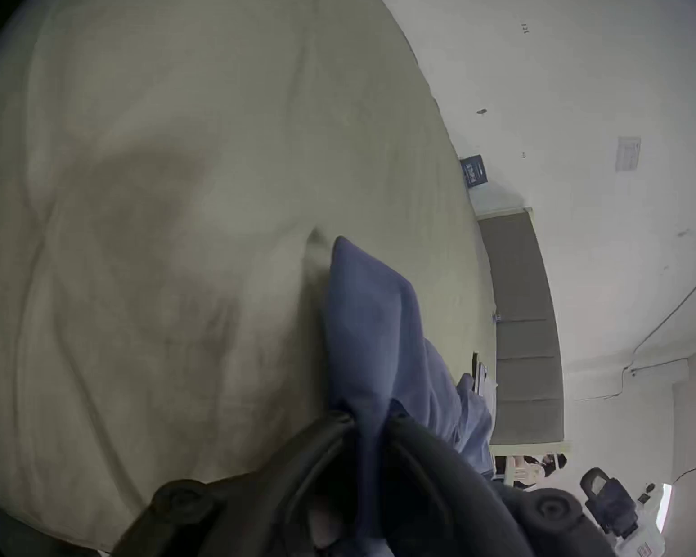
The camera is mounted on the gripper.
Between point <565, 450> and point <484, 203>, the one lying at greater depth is point <484, 203>.
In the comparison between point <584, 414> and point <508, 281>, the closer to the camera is point <508, 281>.
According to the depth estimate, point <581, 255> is 52.2 inches from the camera.
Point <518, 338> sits 32.7 inches from the camera.
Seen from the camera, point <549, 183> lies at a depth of 39.8 inches.
